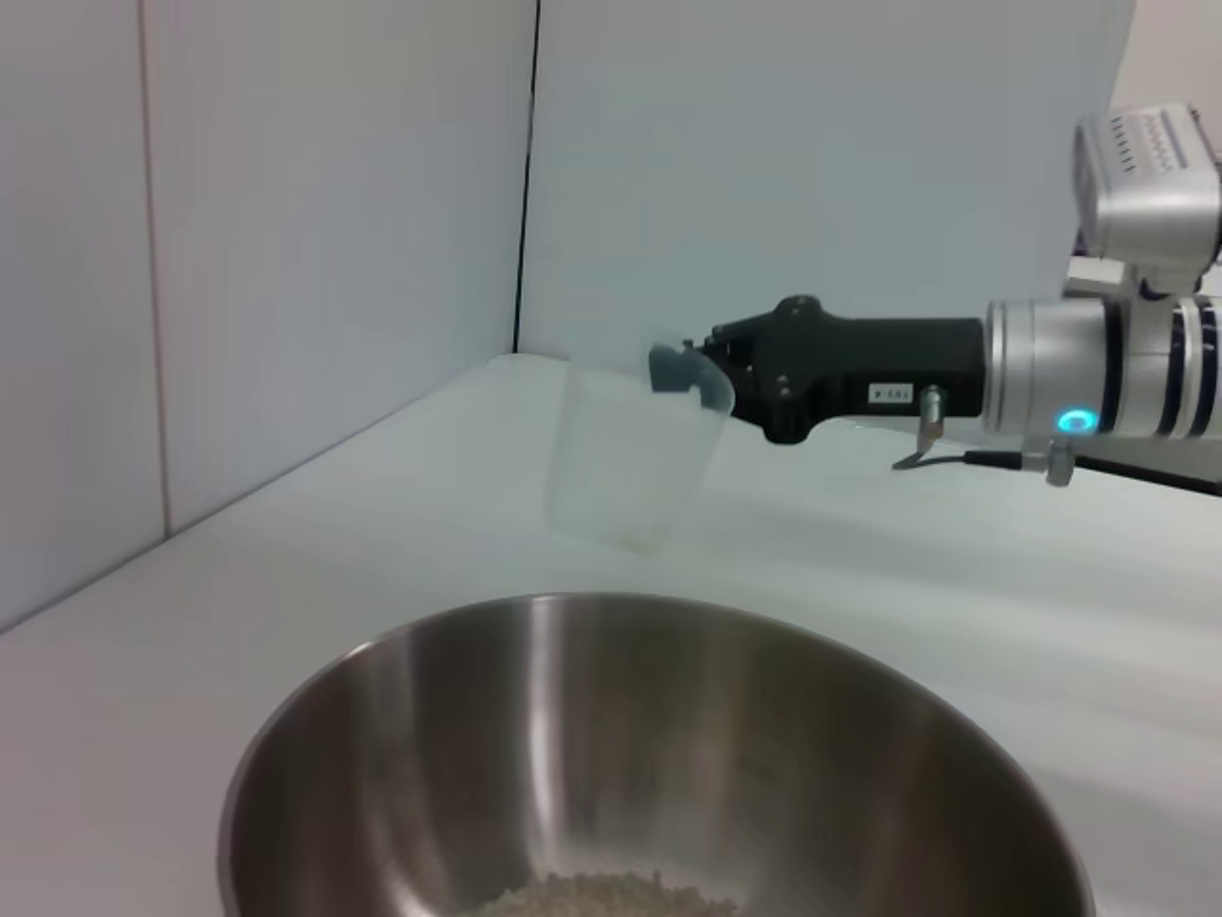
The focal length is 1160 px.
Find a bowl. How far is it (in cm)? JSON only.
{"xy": [499, 746], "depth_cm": 39.0}
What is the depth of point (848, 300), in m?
0.848
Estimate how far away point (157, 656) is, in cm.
50.4
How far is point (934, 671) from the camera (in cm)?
55.0
